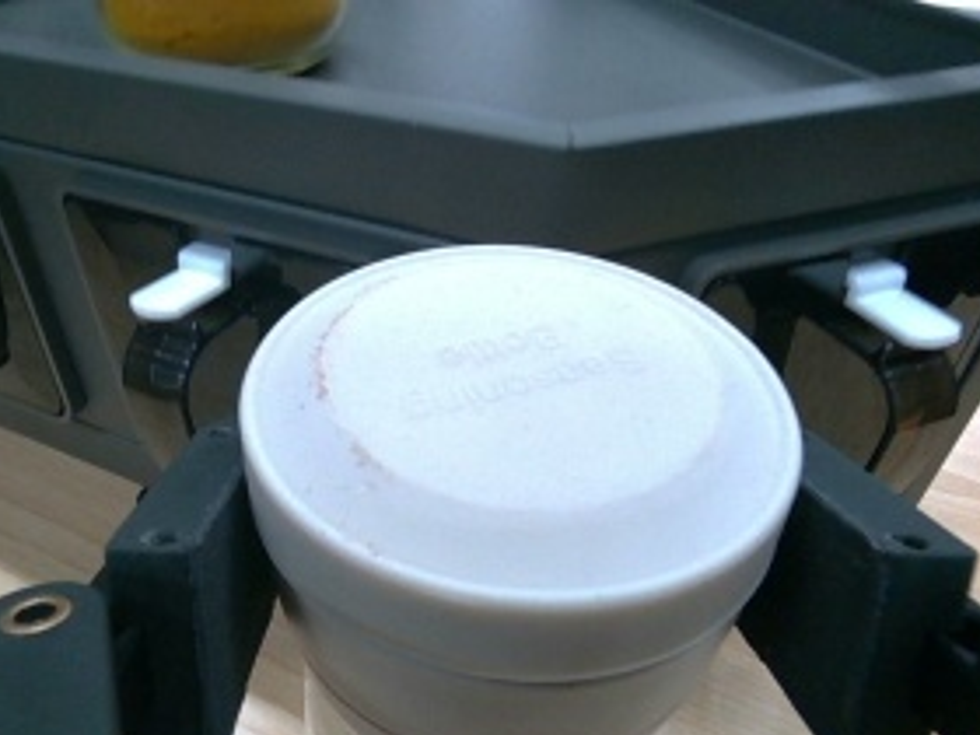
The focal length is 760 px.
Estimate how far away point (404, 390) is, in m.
0.078
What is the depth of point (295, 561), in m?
0.070
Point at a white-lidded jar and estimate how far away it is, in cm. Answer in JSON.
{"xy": [519, 432], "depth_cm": 7.4}
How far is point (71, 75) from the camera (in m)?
0.135
